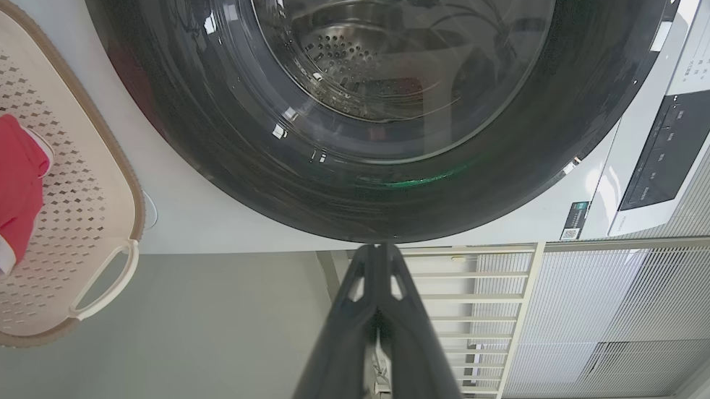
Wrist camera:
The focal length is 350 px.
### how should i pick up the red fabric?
pinch a loose fold of it gently and lift it straight out so it doesn't snag.

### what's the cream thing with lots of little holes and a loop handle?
a laundry basket

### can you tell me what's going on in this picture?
a gripper is pointed at the front of a white washing machine with a dark round door, with a basket holding something red off to the side.

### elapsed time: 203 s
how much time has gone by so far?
203 seconds

### Ranking the point at (512,49) and the basket at pixel (95,182) by distance from the camera, which comes out farther?
basket at pixel (95,182)

